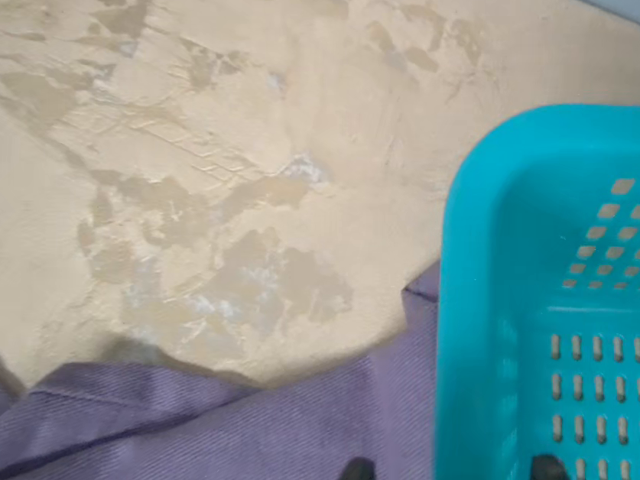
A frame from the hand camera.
Operator: How far does the camera sit from the point at 272,202 (cm)? A rough figure will do.
Robot: Estimated at 25 centimetres.
Operator: What's the depth to the point at 307,189 (cm)? A rough figure will do.
Robot: It's about 25 centimetres away.
Operator: how far away is the point at 72,443 from the camera in this shot
In cm, please. A rough figure will do.
Robot: Roughly 24 centimetres from the viewpoint.
Operator: Give me the depth of the point at 151,204. In cm, please. A rough figure will do.
Robot: Somewhere near 27 centimetres.
Operator: need distance the point at 72,443 to the point at 142,308
In cm, please. A rough figure will do.
Robot: approx 5 centimetres
Operator: Report the depth value at the point at 142,308. In cm, please. A rough figure will do.
Robot: The camera is 26 centimetres from the point at 142,308.
Operator: Has the point at 402,469 got more than 49 centimetres of space between it and the camera?
Robot: Nope
